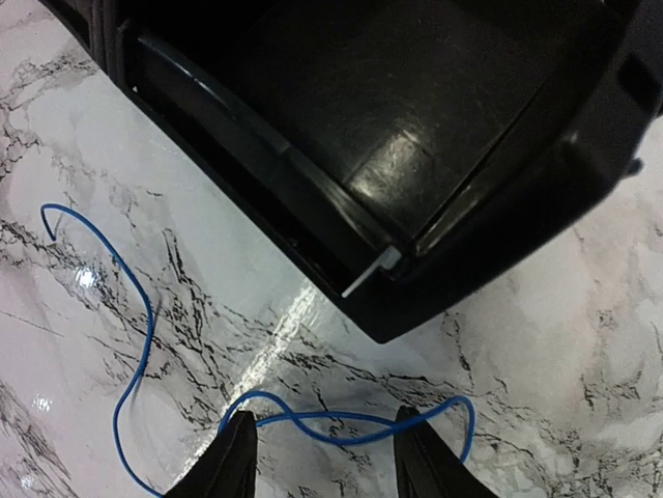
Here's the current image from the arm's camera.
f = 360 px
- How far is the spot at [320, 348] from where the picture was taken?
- 115 millimetres
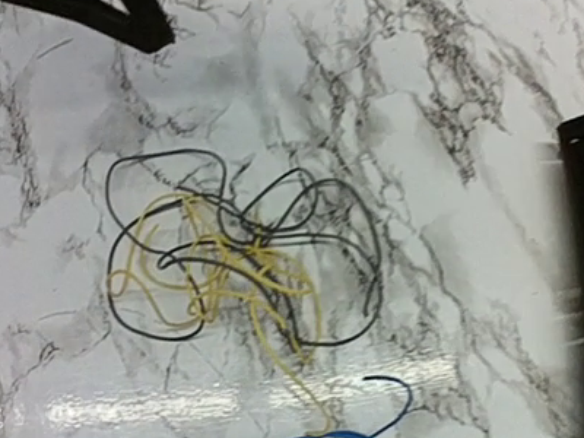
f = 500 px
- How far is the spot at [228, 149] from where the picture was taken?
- 296 millimetres
